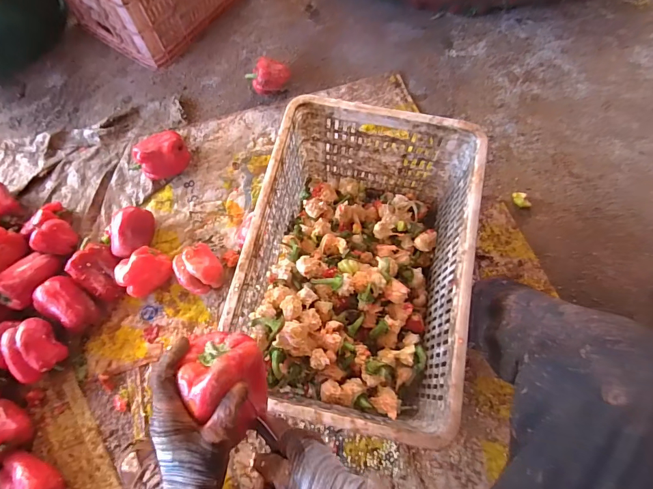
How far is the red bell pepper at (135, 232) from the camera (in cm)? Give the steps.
Opposite edges: (128, 205), (128, 257)
Actual span ≈ 11.6 cm
Span in the image = 257 − 205 = 52 px
Focal length ≈ 390 px
Depth = focal length × actual span / span in the image = 390 × 11.6 / 52 = 87.0 cm
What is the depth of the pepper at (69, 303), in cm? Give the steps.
Opposite edges: (41, 283), (89, 327)
Actual span ≈ 13.7 cm
Span in the image = √((89 − 41)² + (327 − 283)²) = 65 px
Depth = focal length × actual span / span in the image = 390 × 13.7 / 65 = 82.2 cm
